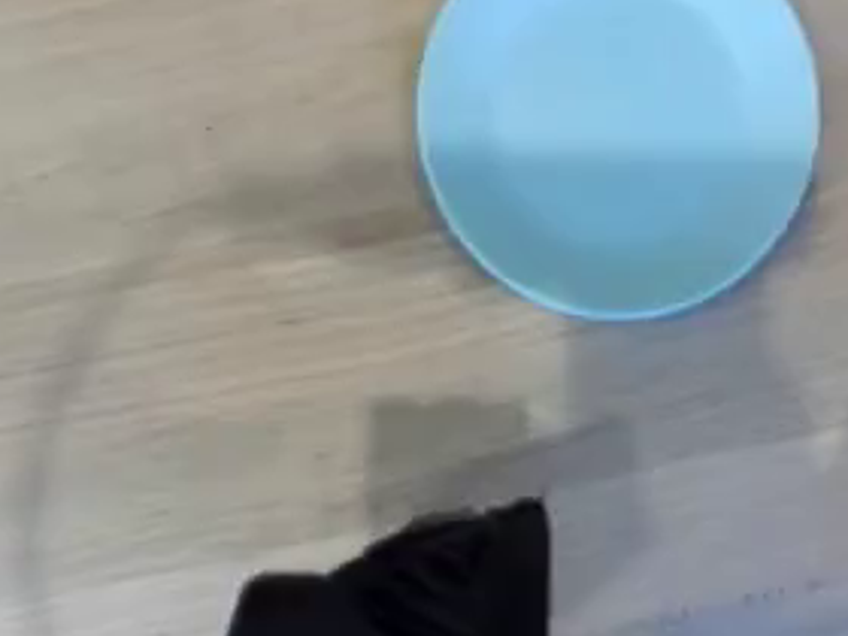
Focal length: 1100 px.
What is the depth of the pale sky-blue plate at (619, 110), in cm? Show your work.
Real size ≈ 11.5 cm
Edges: (416, 112), (819, 112)
Size in pixels = 819 - 416 = 403 px
Depth = focal length × real size / size in pixels = 1100 × 11.5 / 403 = 31.4 cm
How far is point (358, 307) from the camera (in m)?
0.324
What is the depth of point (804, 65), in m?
0.313
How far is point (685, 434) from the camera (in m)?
0.335
